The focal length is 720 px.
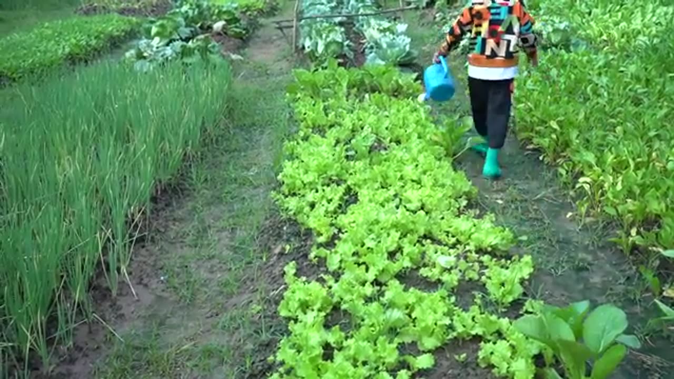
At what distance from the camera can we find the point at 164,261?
151 inches

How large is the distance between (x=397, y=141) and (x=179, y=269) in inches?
76.4

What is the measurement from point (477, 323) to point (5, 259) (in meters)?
1.87

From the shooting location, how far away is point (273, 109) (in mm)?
6352

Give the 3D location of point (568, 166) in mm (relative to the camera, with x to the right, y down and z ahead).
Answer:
(1421, -144, 4438)

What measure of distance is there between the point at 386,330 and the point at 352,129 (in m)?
2.64

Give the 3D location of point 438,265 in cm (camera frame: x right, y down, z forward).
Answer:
(47, 35, 334)

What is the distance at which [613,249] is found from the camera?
147 inches

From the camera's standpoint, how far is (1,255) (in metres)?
2.85

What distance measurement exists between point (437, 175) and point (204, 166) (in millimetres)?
1788

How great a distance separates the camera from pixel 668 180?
369 cm

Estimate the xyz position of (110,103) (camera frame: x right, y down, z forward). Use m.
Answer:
(-1.55, -0.59, 4.95)

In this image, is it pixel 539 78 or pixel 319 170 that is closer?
pixel 319 170

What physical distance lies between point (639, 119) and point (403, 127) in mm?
1564

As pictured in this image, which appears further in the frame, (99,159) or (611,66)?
(611,66)

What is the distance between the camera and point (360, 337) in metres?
2.79

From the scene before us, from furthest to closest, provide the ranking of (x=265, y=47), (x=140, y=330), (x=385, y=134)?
(x=265, y=47)
(x=385, y=134)
(x=140, y=330)

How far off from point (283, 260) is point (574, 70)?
327 cm

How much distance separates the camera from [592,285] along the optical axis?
3.43 m

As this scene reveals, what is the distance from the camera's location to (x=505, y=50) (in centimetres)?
445

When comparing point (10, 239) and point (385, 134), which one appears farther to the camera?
point (385, 134)

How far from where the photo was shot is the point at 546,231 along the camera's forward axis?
394 centimetres

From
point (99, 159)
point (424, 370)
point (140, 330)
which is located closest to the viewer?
point (424, 370)
